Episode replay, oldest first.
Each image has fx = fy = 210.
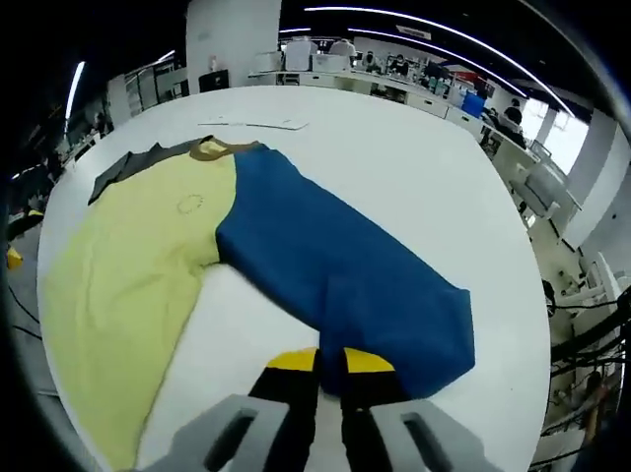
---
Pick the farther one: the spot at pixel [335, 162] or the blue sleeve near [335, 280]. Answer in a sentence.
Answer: In this photo, of the spot at pixel [335, 162] and the blue sleeve near [335, 280], the more distant one is the spot at pixel [335, 162].
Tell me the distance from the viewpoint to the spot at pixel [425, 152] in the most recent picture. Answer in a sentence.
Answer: Seen from the camera, the spot at pixel [425, 152] in the most recent picture lies at a depth of 30.0 cm.
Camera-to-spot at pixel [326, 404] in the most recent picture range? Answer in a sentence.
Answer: The camera is separated from the spot at pixel [326, 404] in the most recent picture by 10.0 cm.
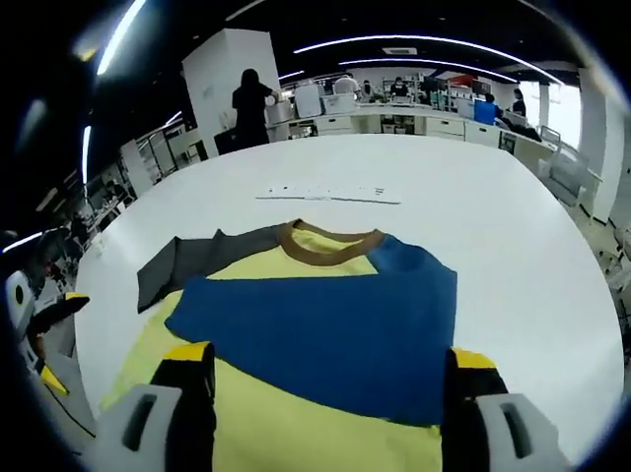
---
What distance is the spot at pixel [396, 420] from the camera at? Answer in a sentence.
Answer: The image puts the spot at pixel [396, 420] at a depth of 10.6 cm.
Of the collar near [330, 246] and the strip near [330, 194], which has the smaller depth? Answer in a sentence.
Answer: Of the collar near [330, 246] and the strip near [330, 194], the shallower in depth is the collar.
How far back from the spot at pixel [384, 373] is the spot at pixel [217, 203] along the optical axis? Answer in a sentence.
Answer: The depth gap between the spot at pixel [384, 373] and the farther spot at pixel [217, 203] is 32.3 cm.
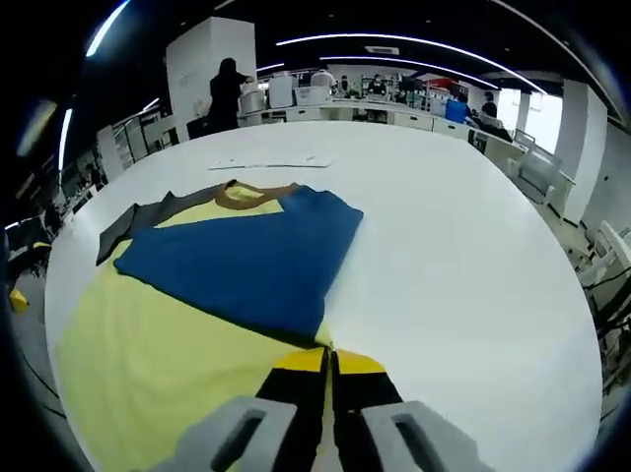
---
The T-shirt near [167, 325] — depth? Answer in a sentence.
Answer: The depth of the T-shirt near [167, 325] is 13.1 cm.
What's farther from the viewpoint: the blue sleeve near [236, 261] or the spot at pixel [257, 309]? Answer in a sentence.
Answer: Seen from the camera, of the blue sleeve near [236, 261] and the spot at pixel [257, 309] the further one is the blue sleeve near [236, 261].
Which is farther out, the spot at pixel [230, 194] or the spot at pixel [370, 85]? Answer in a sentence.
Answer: Between the spot at pixel [230, 194] and the spot at pixel [370, 85], the greater distance from the camera belongs to the spot at pixel [370, 85].
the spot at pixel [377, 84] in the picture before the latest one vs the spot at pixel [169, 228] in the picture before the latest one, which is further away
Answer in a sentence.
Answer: Given the spot at pixel [377, 84] in the picture before the latest one and the spot at pixel [169, 228] in the picture before the latest one, the farther one from the lens is the spot at pixel [377, 84] in the picture before the latest one.
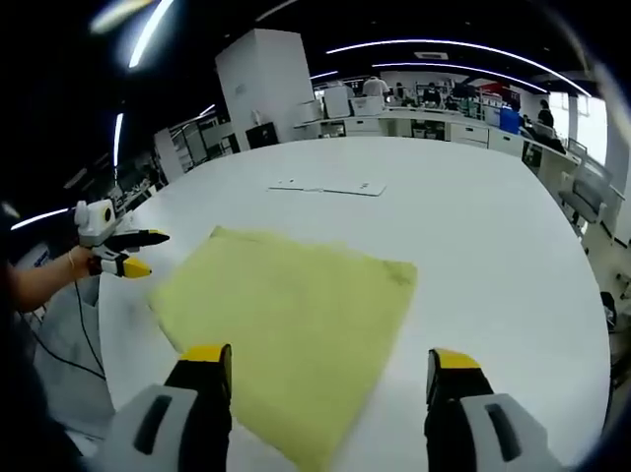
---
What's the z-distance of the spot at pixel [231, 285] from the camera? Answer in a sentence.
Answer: The distance between the lens and the spot at pixel [231, 285] is 25.1 cm.
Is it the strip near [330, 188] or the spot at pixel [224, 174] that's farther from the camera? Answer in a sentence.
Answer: Of the strip near [330, 188] and the spot at pixel [224, 174], the more distant from the viewpoint is the spot at pixel [224, 174].
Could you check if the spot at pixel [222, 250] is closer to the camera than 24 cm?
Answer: no
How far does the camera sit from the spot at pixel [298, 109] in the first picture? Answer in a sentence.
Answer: The scene depth at the spot at pixel [298, 109] in the first picture is 40.3 cm.
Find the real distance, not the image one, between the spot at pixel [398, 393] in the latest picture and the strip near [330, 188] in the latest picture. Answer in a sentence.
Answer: A straight line from the spot at pixel [398, 393] in the latest picture to the strip near [330, 188] in the latest picture would be 39.2 cm long.
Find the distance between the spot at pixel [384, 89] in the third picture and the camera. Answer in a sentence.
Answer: Relative to the camera, the spot at pixel [384, 89] in the third picture sits at a depth of 410.8 cm.
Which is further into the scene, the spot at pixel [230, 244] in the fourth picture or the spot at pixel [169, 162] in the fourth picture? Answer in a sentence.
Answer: Ranking the spot at pixel [230, 244] in the fourth picture and the spot at pixel [169, 162] in the fourth picture by depth, the farther comes out as the spot at pixel [169, 162] in the fourth picture.
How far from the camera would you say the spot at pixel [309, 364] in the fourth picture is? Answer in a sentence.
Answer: The z-distance from the camera to the spot at pixel [309, 364] in the fourth picture is 16.0 cm.
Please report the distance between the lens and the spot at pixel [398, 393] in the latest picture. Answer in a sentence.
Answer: Measured from the camera, the spot at pixel [398, 393] in the latest picture is 12.7 cm away.
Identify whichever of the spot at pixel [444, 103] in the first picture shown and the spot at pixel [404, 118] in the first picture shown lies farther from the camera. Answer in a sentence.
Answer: In terms of distance to the camera, between the spot at pixel [444, 103] in the first picture shown and the spot at pixel [404, 118] in the first picture shown the larger belongs to the spot at pixel [444, 103] in the first picture shown.
